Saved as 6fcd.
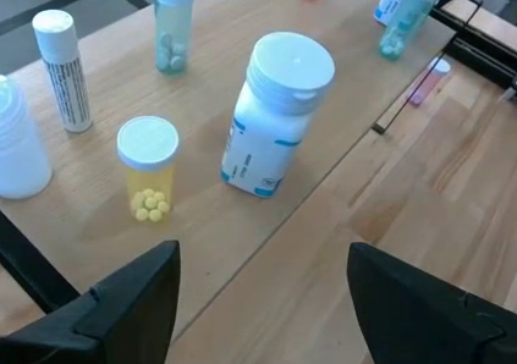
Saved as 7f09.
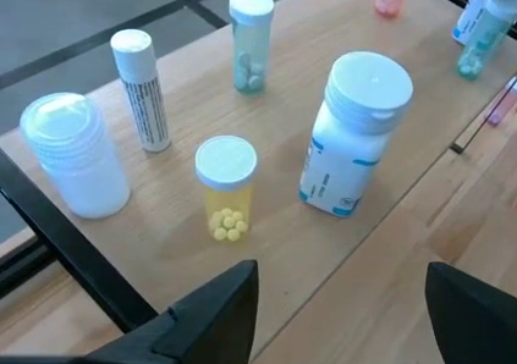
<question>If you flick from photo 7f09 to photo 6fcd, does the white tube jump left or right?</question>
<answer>left</answer>
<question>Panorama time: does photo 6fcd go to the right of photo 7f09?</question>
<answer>yes</answer>
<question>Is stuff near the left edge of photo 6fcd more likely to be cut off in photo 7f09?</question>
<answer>no</answer>
